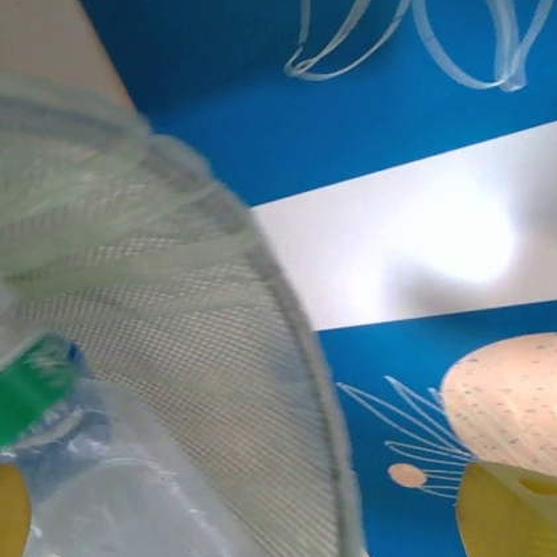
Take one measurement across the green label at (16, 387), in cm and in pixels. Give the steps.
Physical size ≈ 1.7 cm
Edges: (4, 369), (39, 419)
Size in the image = √((39 − 4)² + (419 − 369)²) = 61 px
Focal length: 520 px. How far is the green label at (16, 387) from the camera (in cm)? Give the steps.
Distance from the camera = focal length × physical size / size in the image = 520 × 1.7 / 61 = 14.5 cm
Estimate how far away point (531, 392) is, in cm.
40.2
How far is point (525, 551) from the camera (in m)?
0.074
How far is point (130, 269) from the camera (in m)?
0.193
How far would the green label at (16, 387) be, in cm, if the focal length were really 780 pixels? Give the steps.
Distance from the camera = focal length × physical size / size in the image = 780 × 1.7 / 61 = 21.7 cm
